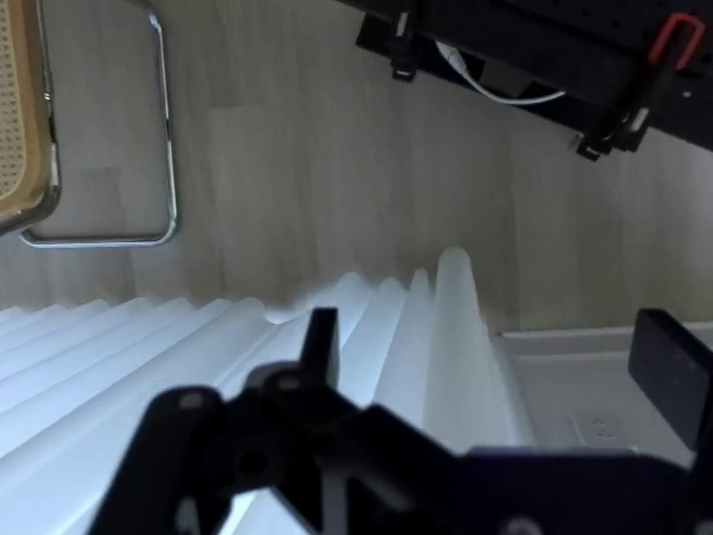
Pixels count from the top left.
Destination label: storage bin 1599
**Measure the straight-line distance from the wall outlet at (598, 427) to point (584, 174). (in cm)**
57.6 centimeters

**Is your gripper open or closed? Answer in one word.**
Open

**What's the spatial distance between point (312, 206) and point (221, 219), in cm?**
21.8 centimeters

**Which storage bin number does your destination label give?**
Storage bin 1599

**which is nearer, the wall outlet at (598, 427) or point (312, 206)**
the wall outlet at (598, 427)

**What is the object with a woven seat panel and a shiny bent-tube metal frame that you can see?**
It is a chair.

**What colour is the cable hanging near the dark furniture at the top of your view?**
The cable is white.

